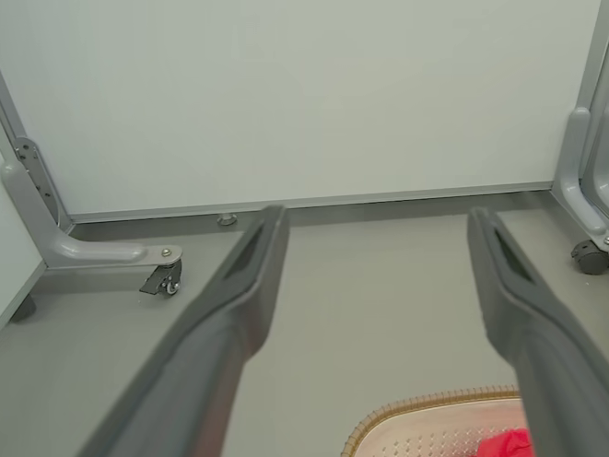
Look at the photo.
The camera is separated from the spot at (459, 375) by 623 mm.
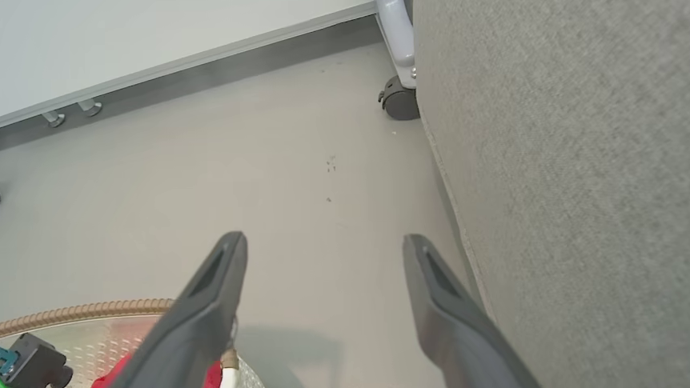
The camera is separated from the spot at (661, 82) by 118 mm.
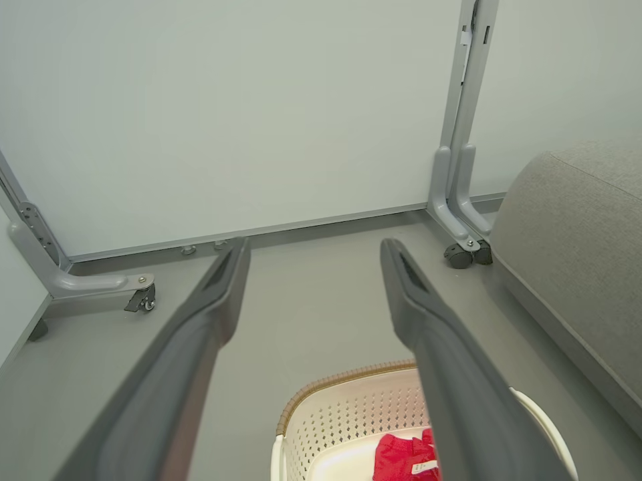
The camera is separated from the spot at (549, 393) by 556 mm.
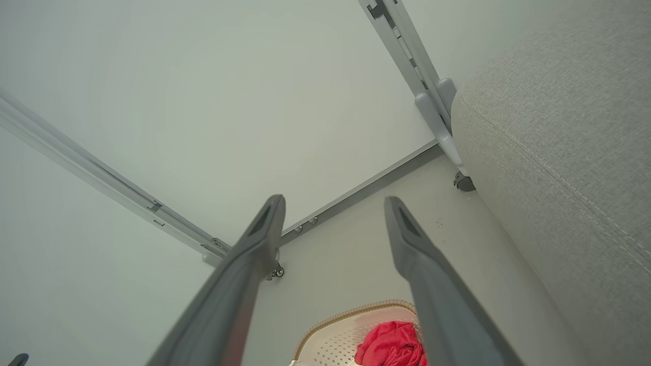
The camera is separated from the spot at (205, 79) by 689 mm.
